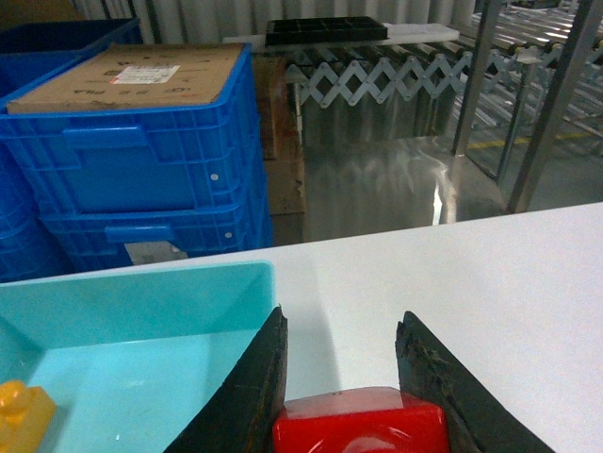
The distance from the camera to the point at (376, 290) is 0.51 metres.
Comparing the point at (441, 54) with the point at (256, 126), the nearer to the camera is the point at (256, 126).
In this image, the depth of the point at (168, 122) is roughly 0.50 metres.
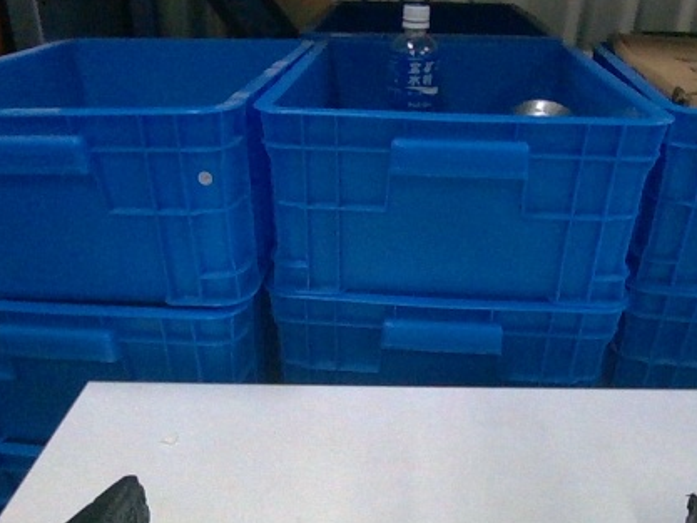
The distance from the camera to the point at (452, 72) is 0.90 metres.
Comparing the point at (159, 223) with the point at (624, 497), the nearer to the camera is the point at (624, 497).
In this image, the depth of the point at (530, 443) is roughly 0.49 metres.
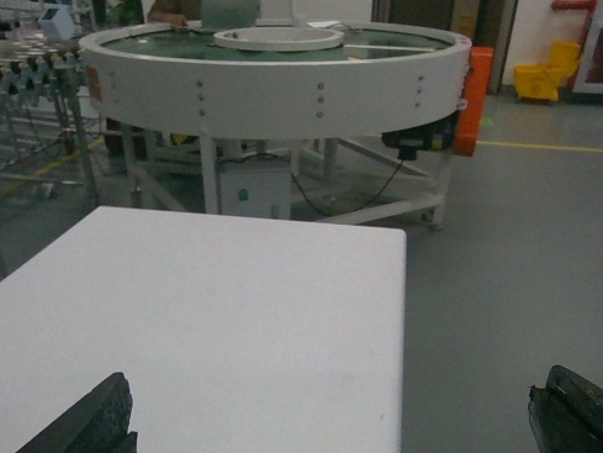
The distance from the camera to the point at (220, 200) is 1.82 metres.
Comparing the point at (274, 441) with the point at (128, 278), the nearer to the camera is the point at (274, 441).
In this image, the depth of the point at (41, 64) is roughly 2.15 metres.
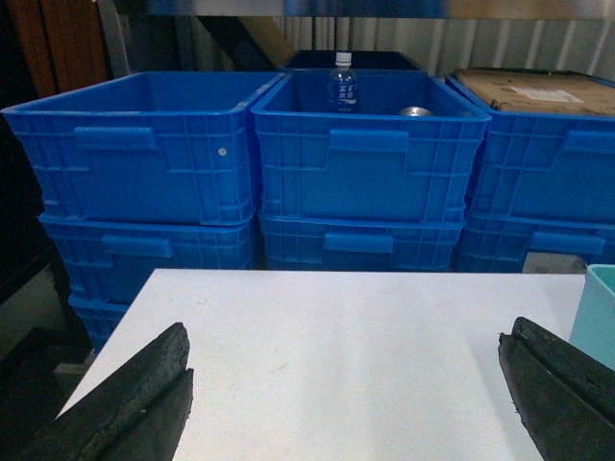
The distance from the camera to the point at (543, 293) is 0.52 metres.
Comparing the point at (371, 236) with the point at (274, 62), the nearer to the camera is the point at (371, 236).
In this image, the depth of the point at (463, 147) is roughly 0.52 metres.
